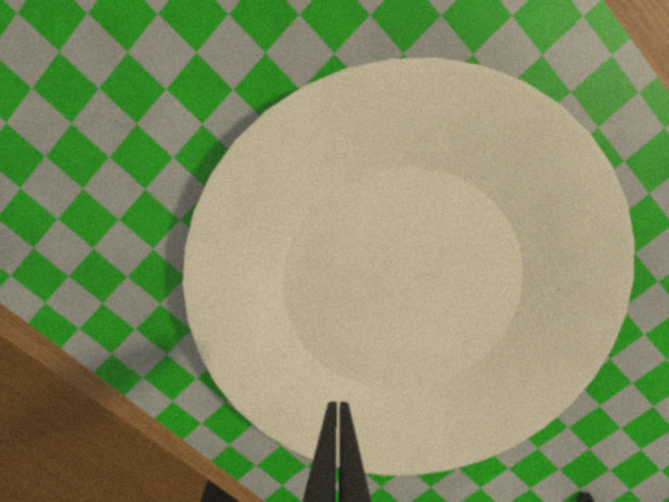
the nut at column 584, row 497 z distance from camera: 277 mm
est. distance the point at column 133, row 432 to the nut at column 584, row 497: 1067 mm
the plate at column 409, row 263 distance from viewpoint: 230 mm
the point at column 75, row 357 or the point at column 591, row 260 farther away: the point at column 75, row 357
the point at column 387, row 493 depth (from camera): 284 mm
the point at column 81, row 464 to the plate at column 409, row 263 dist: 1231 mm
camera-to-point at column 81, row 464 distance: 1102 mm
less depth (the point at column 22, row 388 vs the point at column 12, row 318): the point at column 12, row 318
